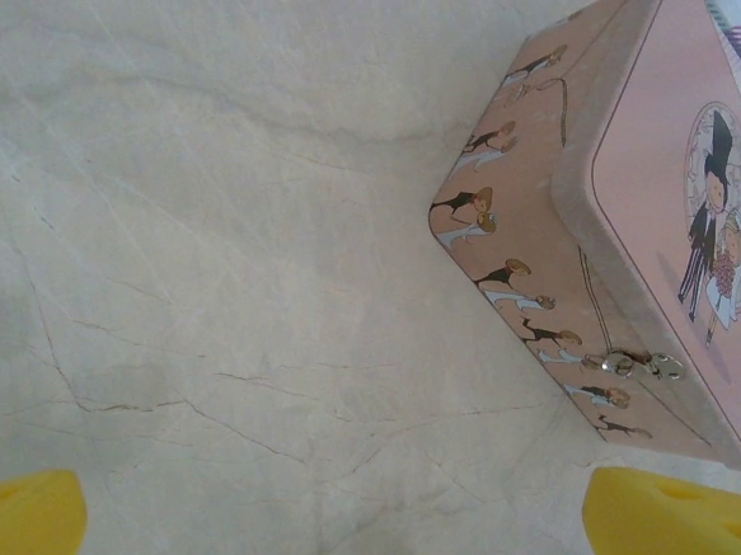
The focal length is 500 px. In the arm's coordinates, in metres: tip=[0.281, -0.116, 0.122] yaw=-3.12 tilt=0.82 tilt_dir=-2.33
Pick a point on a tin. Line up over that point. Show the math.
Tin: pixel (643, 191)
Going straight down, the gripper lands at: (154, 427)
Offset right in the picture ≈ 0.178 m
Offset up in the picture ≈ 0.094 m
Picture right, in the arm's axes = (cos(yaw), sin(yaw)) = (cos(-3.12), sin(-3.12)) = (-1.000, -0.022)
Picture up, in the arm's axes = (-sin(yaw), cos(yaw)) = (0.022, -1.000)
Move = offset right × picture right + offset up × picture up = 0.178 × (-1.000, -0.022) + 0.094 × (0.022, -1.000) = (-0.176, -0.098) m
Goal = tip + move = (0.281, -0.116) + (-0.176, -0.098) = (0.105, -0.214) m
Length of the move = √((-0.176)² + (-0.098)²) = 0.201 m
Lined up before the move (within 0.02 m)? 0.201 ≥ 0.02, so no
